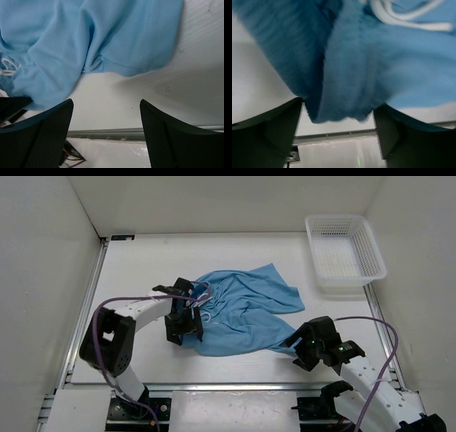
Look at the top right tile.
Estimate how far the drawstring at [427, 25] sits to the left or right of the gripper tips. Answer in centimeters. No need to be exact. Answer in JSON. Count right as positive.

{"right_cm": 8}

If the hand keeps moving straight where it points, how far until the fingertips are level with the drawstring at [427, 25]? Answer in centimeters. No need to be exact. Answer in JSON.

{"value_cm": 3}

